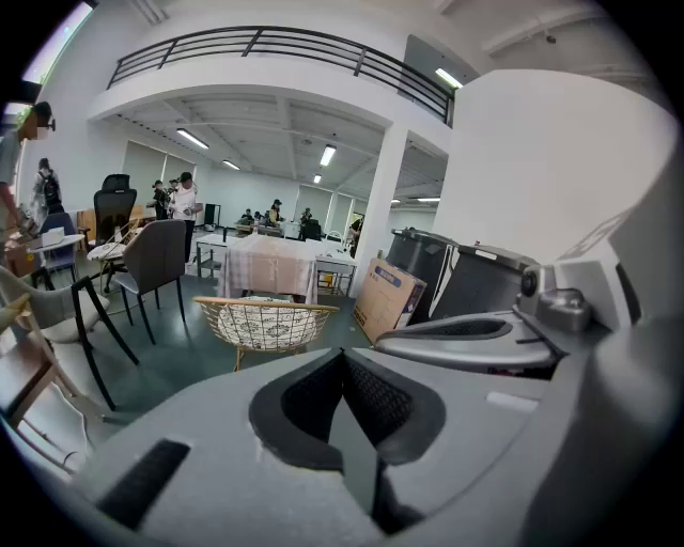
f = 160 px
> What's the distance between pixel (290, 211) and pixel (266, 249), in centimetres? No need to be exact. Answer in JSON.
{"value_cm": 519}
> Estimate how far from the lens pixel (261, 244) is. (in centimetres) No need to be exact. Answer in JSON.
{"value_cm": 121}
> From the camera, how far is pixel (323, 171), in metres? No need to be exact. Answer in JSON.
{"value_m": 4.77}
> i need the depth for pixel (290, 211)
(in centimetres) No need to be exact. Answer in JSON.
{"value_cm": 566}
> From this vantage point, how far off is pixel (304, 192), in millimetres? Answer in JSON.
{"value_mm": 5442}
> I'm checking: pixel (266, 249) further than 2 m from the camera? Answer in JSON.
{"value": false}
